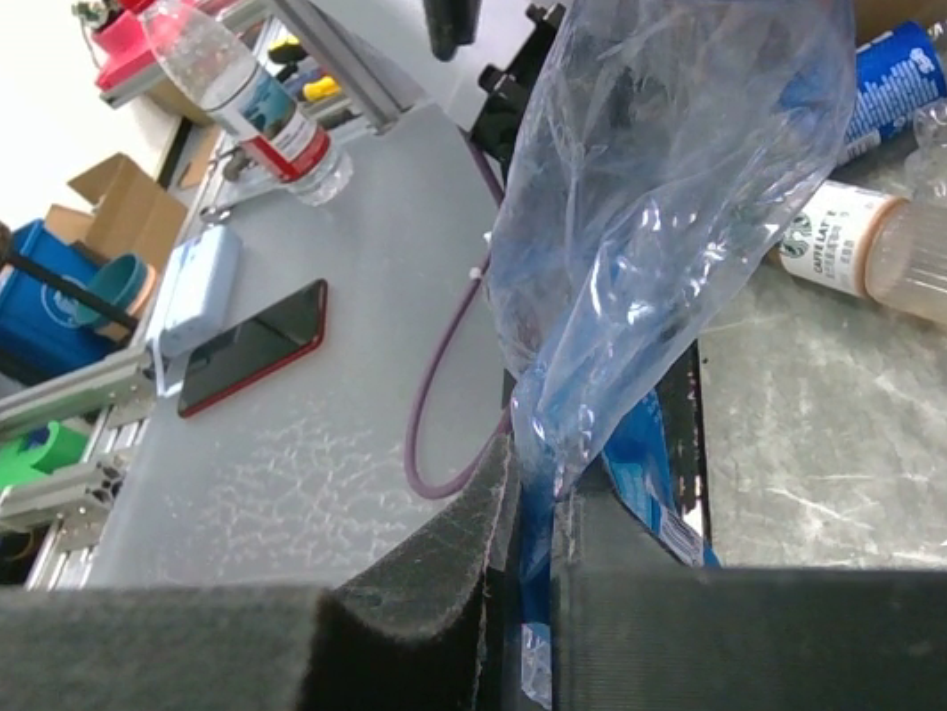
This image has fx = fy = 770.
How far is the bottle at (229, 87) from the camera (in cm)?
64.2
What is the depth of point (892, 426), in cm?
36.4
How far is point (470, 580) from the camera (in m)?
0.078
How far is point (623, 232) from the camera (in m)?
0.122
